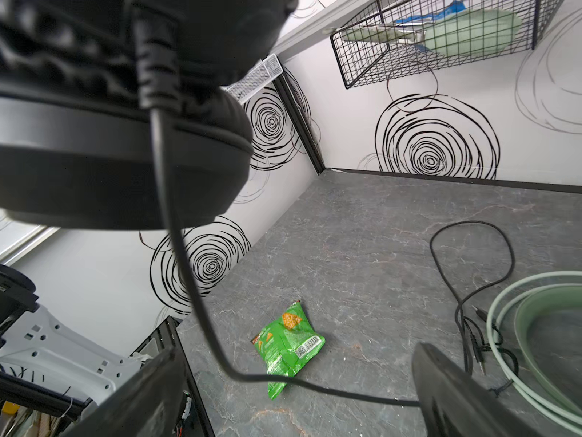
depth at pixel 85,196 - 7.0 centimeters
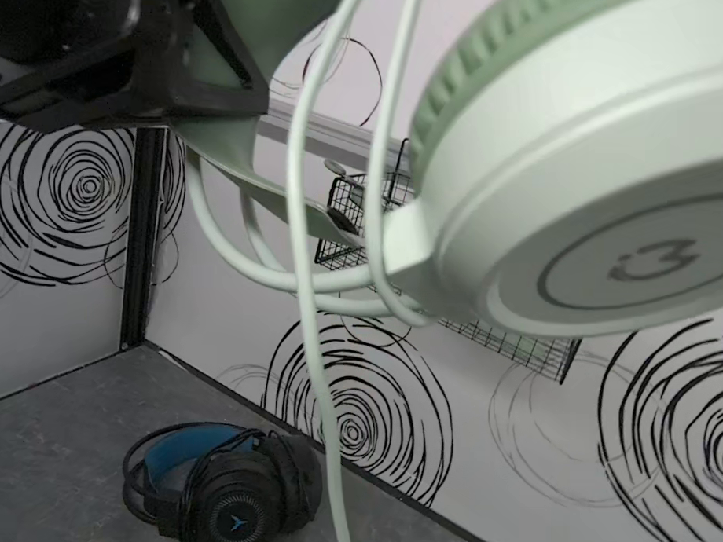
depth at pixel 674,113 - 8.3 centimeters
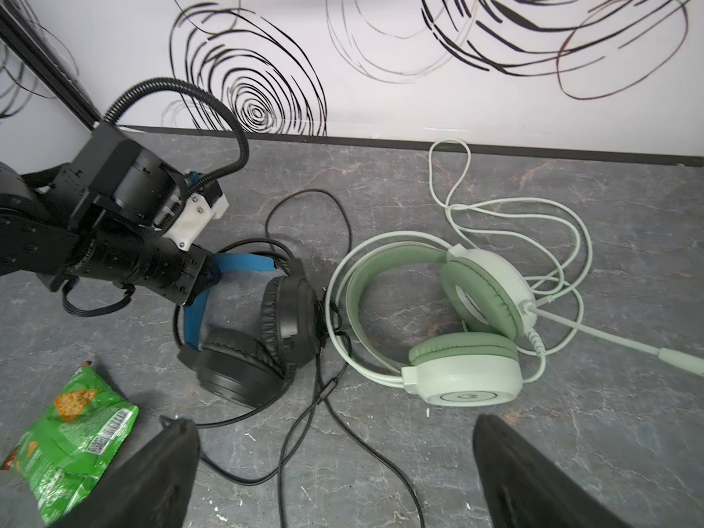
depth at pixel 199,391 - 36.7 centimeters
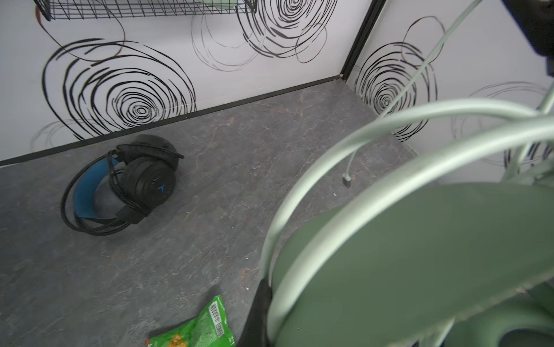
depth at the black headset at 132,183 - 36.1 centimeters
